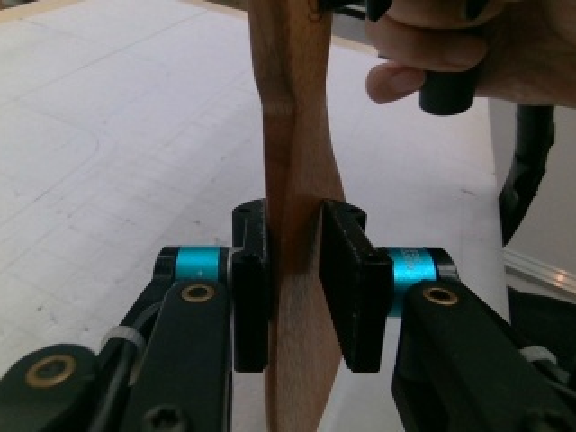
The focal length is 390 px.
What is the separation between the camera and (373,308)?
0.080 metres

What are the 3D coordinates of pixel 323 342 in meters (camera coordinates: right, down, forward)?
(0.012, 0.046, 0.142)

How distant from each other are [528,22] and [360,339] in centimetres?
16.0

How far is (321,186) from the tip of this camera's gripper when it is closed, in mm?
17

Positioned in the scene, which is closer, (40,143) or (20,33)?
(40,143)

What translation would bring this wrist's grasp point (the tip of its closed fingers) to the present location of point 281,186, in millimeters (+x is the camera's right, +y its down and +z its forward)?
(-3, -13, -25)

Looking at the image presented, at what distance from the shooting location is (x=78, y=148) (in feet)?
0.849

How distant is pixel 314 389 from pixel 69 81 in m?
0.324

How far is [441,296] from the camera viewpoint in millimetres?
74

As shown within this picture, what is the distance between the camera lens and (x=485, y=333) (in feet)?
0.207

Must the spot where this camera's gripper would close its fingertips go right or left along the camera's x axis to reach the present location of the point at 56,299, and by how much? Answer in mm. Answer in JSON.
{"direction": "left", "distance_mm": 111}

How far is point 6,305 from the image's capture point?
0.168 m

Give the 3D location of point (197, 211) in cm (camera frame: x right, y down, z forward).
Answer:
(-5.6, -0.3, 23.6)

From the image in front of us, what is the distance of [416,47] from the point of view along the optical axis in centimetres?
15.9

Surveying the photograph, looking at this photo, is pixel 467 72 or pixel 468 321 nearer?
pixel 468 321

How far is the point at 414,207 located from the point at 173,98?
0.717ft

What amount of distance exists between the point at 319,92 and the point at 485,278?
19.5cm

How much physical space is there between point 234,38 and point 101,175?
0.292 metres

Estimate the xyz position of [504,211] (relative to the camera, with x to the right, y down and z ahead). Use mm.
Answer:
(160, -3, 301)

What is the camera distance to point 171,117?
0.309 meters

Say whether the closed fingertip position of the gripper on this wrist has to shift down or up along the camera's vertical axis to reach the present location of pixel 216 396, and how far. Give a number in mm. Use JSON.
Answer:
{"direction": "down", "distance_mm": 17}

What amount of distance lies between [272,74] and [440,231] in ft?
0.717

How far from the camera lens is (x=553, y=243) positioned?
1.347 meters

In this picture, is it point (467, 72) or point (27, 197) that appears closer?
point (467, 72)

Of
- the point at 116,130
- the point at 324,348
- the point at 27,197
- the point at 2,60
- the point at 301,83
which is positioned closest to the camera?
the point at 301,83

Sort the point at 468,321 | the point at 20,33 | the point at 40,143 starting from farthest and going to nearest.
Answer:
the point at 20,33, the point at 40,143, the point at 468,321

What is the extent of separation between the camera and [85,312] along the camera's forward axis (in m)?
0.174
